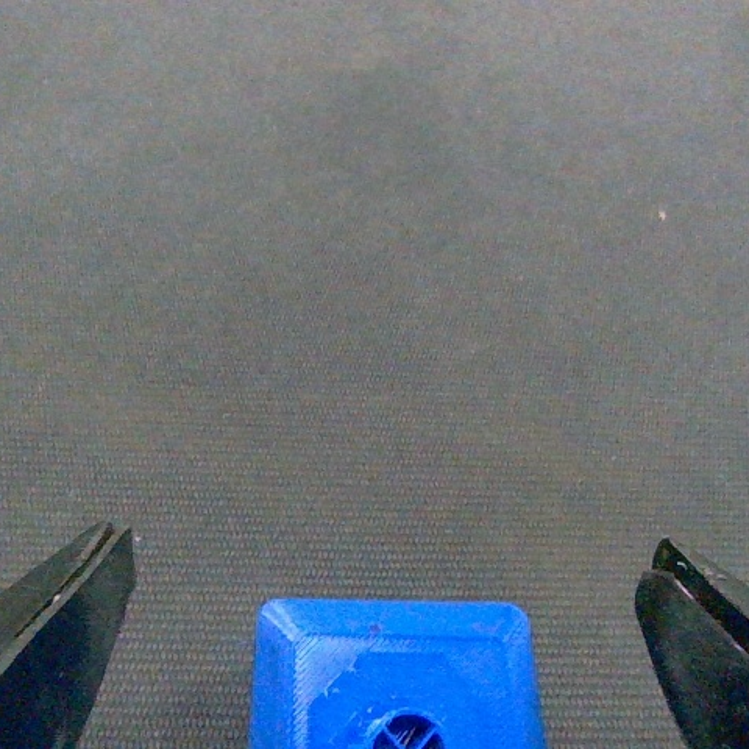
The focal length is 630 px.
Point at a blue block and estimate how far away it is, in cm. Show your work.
Position in the image: (353, 674)
Opposite edges: (253, 674), (536, 674)
Size in the image = 536 - 253 = 283 px
Real size ~ 4.4 cm
Depth = focal length * real size / size in the image = 630 * 4.4 / 283 = 9.8 cm
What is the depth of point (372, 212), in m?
0.26
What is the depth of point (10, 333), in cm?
21.2
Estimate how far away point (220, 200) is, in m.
0.26
